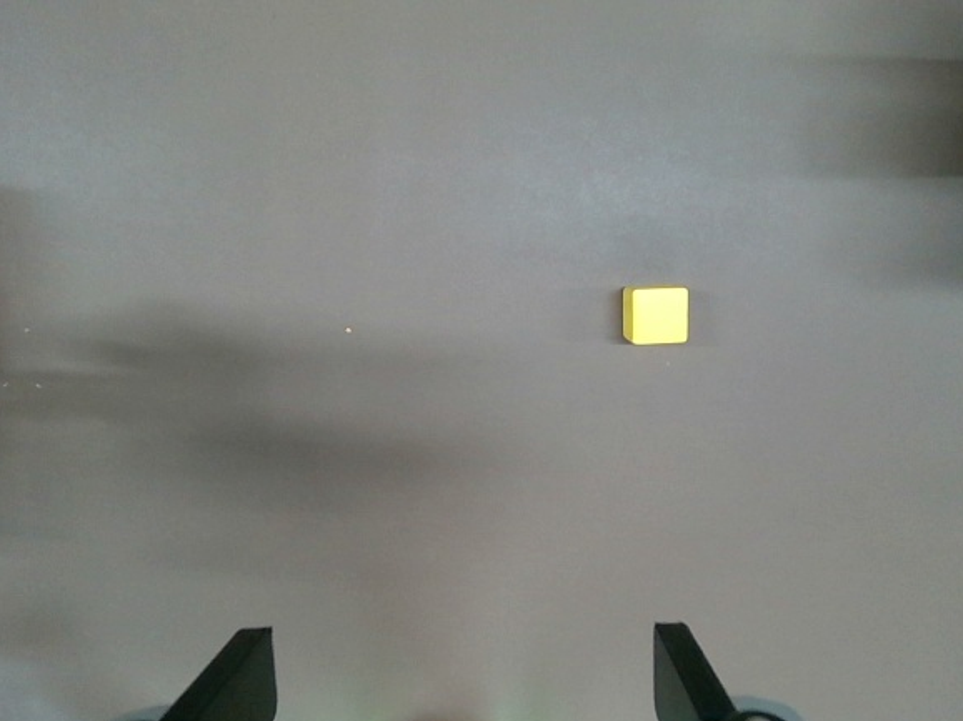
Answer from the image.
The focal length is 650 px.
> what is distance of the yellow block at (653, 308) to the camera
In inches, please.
22.7 in
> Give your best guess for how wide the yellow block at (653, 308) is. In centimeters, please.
5.6 cm
